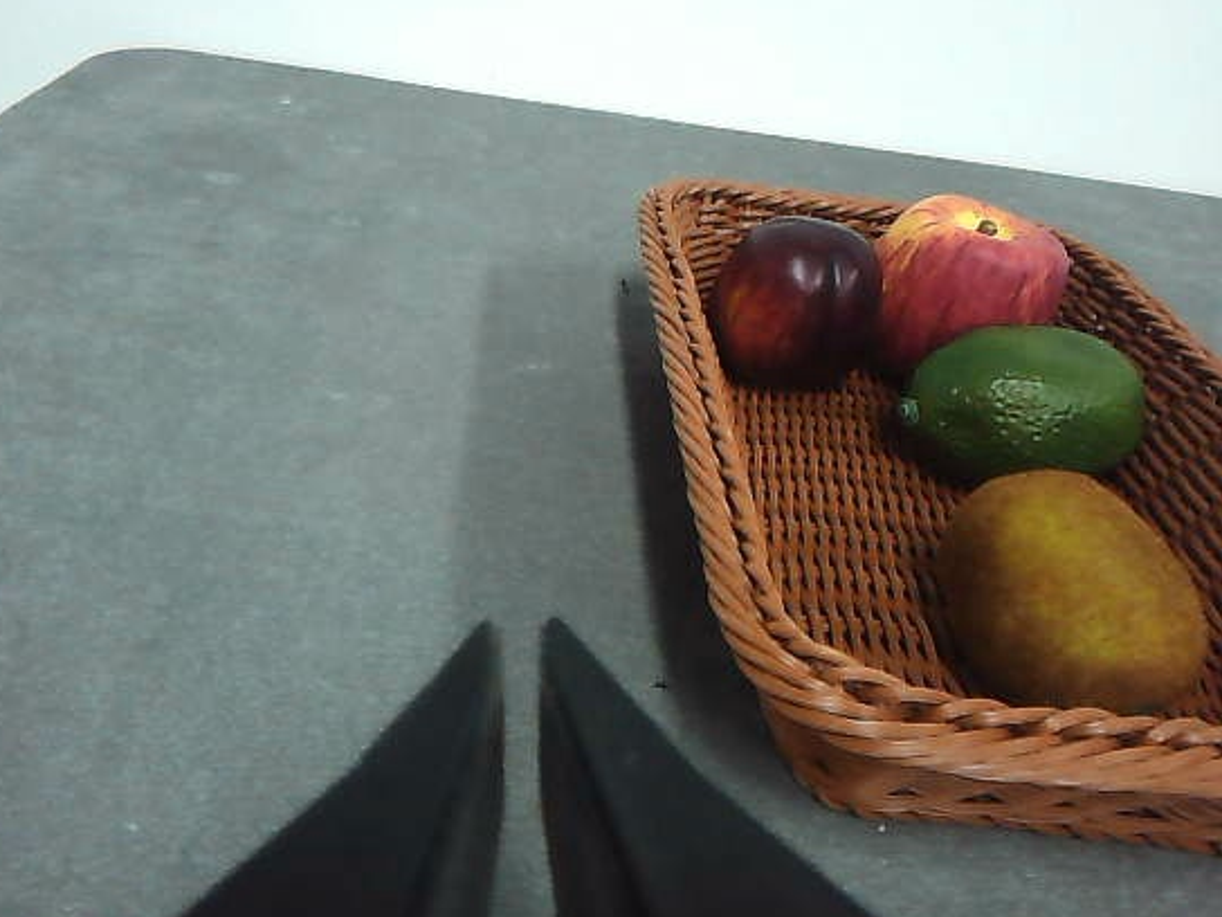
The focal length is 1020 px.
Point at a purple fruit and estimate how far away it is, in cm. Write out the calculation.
Location: (798, 300)
Endpoints: (797, 216), (797, 385)
Span in pixels = 385 − 216 = 169 px
Actual span ≈ 6.3 cm
Distance = focal length × actual span / span in pixels = 1020 × 6.3 / 169 = 38.0 cm
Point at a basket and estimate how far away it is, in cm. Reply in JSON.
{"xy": [731, 518], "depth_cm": 24.1}
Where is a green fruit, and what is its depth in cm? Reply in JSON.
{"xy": [1023, 398], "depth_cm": 32.8}
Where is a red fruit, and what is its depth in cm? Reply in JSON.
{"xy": [971, 275], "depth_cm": 36.6}
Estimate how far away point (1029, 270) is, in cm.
36.5
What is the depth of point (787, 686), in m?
0.201
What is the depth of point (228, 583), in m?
0.282
